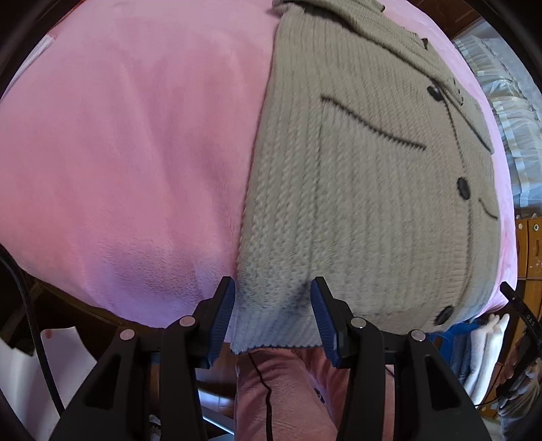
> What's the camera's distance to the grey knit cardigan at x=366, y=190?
0.135 metres.
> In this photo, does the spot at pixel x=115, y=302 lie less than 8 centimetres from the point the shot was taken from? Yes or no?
No.
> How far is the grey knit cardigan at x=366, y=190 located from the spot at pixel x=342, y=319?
0.094 metres.
